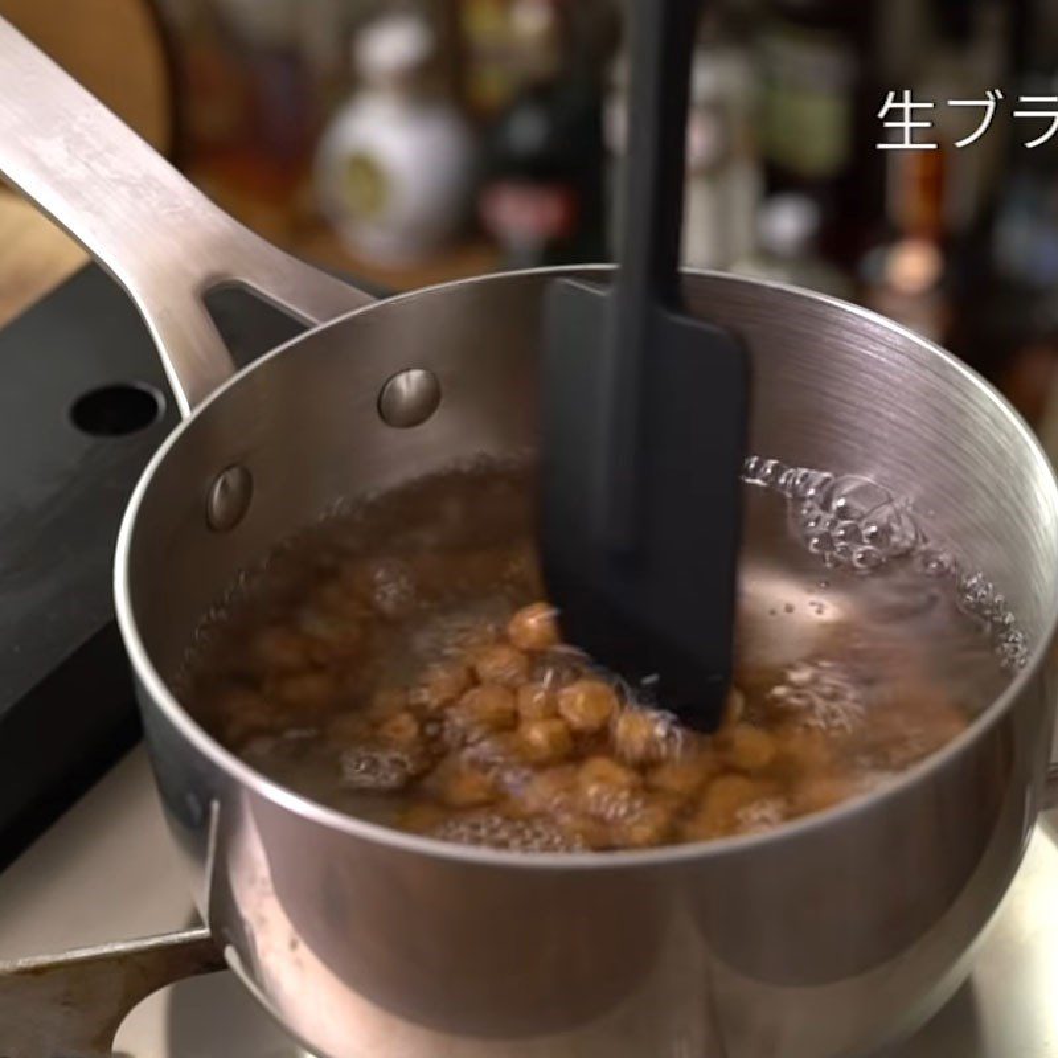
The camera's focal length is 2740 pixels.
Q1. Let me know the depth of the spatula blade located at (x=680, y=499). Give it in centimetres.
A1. 46.1

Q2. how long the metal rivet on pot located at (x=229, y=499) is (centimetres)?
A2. 1.2

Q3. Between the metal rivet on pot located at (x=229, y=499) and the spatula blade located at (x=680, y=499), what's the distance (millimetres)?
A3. 92

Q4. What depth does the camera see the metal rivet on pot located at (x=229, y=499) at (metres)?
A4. 0.505

